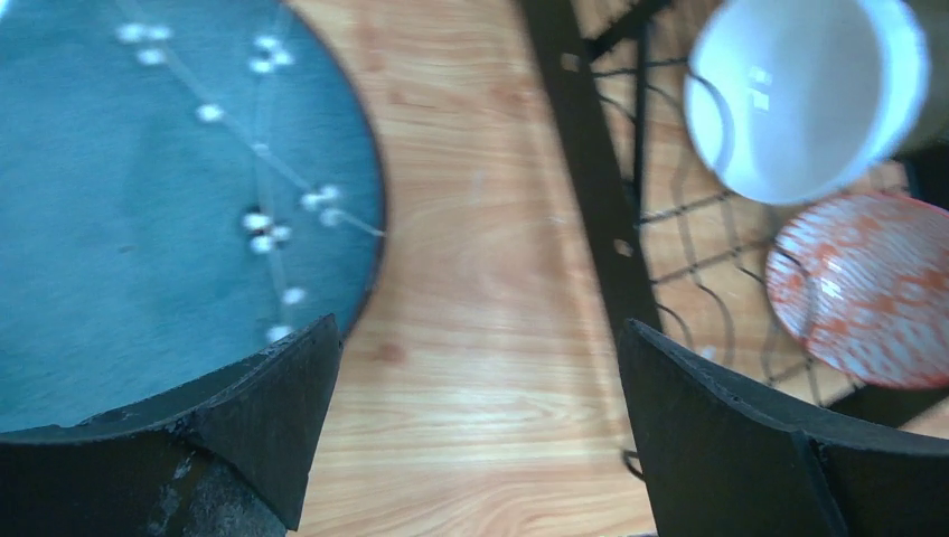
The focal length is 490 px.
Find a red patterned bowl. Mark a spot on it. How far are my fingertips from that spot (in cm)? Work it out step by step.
Where the fingertips would meet: at (478, 330), depth ≈ 14.9 cm
Red patterned bowl: at (858, 256), depth ≈ 32.2 cm
Forward = object depth - fingertip depth = 32.2 - 14.9 = 17.3 cm
Right of the fingertips ≈ 25.4 cm
Down from the fingertips ≈ -2.9 cm
Straight-line distance = sqrt(forward^2 + right^2 + down^2) = sqrt(17.3^2 + 25.4^2 + (-2.9)^2) = 30.9 cm
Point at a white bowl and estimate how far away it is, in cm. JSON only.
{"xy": [811, 66], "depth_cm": 26.8}
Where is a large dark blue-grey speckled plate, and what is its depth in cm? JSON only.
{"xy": [182, 111], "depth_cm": 19.9}
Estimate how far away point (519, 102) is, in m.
0.290
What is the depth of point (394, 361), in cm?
26.5
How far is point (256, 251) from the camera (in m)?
0.206
